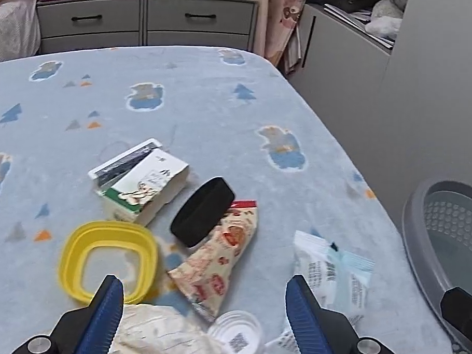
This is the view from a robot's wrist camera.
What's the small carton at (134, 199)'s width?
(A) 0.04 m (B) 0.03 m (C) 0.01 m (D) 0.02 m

A

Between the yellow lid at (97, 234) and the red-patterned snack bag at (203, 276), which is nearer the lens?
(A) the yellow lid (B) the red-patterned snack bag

B

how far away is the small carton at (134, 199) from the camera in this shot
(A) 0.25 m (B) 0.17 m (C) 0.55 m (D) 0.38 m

A

